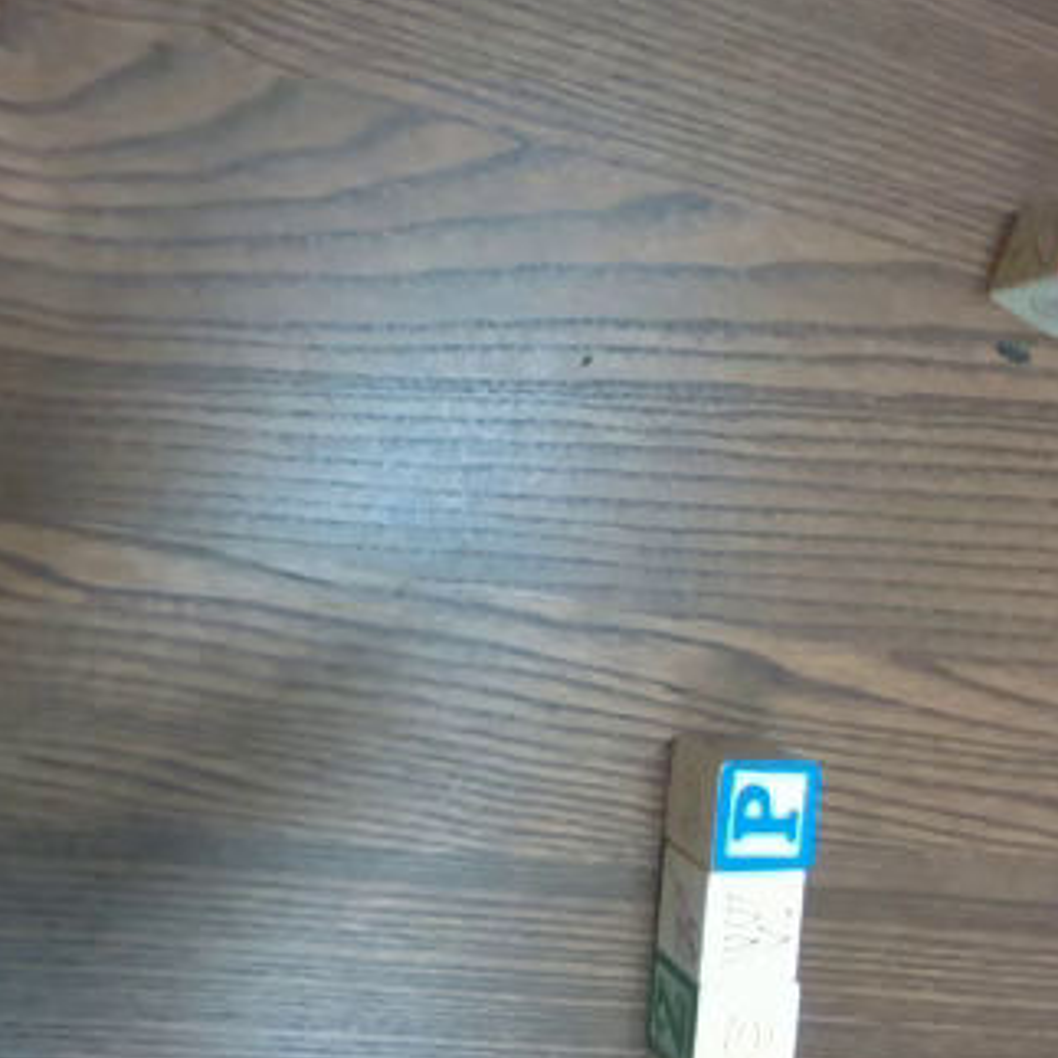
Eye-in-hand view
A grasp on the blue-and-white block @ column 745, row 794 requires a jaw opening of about 0.039 m.
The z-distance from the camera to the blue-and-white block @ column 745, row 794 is 0.279 m.
